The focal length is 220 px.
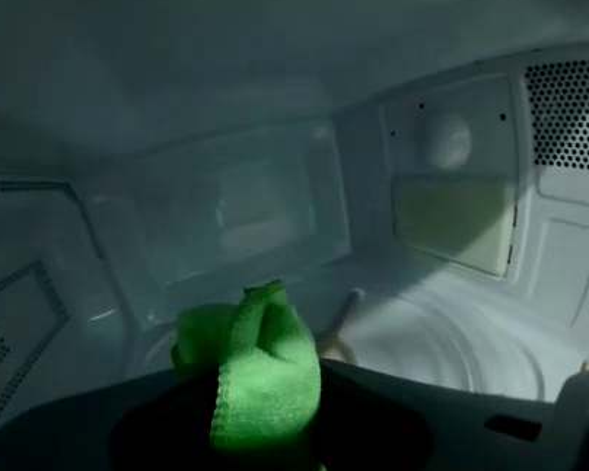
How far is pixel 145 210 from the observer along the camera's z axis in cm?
18.9

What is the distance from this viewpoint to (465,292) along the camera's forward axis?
0.16m

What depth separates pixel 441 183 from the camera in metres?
0.16

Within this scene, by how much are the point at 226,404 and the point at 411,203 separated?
203mm

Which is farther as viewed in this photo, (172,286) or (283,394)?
(172,286)

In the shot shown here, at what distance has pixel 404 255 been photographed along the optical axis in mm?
213

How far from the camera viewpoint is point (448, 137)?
142 mm

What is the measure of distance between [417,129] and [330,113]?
0.10 metres

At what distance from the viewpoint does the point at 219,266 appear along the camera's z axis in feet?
0.77

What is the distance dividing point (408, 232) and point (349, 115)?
0.14 metres

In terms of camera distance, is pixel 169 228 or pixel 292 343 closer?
pixel 292 343

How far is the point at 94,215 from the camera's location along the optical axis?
0.528ft

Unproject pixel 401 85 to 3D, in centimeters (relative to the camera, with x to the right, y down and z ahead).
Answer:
(9.1, -12.4, 15.8)

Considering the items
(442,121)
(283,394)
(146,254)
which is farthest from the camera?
(146,254)

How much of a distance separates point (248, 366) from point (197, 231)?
0.18 m

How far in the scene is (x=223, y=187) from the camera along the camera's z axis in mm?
223

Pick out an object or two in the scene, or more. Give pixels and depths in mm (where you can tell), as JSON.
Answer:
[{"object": "glass turntable plate", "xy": [461, 337]}, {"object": "microwave", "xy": [16, 92]}, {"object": "green cloth", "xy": [266, 362], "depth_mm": 77}]

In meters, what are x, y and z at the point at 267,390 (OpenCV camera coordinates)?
(-0.009, 0.059, 0.072)
